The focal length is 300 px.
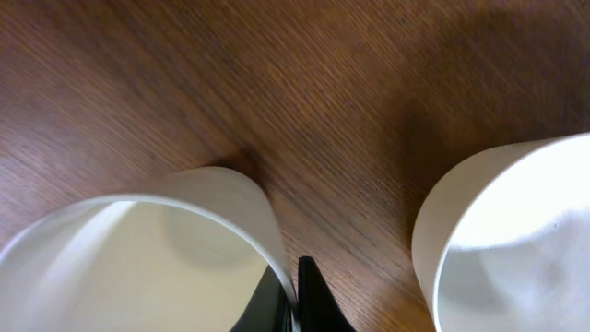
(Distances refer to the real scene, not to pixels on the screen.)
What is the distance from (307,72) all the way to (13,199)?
0.155 metres

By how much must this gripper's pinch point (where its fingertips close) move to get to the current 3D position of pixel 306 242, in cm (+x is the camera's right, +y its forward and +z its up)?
(0.6, 6.4, -0.6)

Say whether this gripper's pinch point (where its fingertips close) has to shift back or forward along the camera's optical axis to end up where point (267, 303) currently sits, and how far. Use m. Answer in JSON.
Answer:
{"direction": "back", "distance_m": 0.030}

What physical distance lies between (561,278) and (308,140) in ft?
0.535

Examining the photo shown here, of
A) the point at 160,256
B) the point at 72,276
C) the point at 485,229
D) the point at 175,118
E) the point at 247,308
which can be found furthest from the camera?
the point at 485,229

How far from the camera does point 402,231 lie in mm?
162

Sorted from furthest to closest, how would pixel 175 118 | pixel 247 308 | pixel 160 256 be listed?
pixel 175 118, pixel 160 256, pixel 247 308

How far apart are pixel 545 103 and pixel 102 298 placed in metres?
0.217

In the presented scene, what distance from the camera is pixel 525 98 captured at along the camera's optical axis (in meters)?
0.153

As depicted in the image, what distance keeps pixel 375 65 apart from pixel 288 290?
11.4cm

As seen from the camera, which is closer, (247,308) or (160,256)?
(247,308)

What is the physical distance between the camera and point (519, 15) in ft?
0.477

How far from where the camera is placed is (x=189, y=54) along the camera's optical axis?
138mm

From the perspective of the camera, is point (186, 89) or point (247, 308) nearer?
point (247, 308)

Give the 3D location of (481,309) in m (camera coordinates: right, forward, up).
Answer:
(0.105, 0.167, -0.081)

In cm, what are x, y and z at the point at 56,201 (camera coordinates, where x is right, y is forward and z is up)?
(-11.8, 14.6, -1.7)

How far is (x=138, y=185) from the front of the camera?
0.147m

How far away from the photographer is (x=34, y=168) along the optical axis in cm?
14.2

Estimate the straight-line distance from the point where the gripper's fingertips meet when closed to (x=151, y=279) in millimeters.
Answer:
60

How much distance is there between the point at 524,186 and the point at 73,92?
9.14 inches

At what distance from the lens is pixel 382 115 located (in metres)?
0.150

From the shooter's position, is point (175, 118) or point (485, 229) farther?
point (485, 229)

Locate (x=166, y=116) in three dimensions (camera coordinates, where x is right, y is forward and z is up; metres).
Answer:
(-0.062, 0.142, 0.024)

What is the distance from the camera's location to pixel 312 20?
139mm

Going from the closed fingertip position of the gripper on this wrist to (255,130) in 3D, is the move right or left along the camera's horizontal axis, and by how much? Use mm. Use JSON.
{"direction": "left", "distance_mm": 19}

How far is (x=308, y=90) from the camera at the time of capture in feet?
0.476

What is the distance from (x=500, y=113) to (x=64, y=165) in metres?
0.219
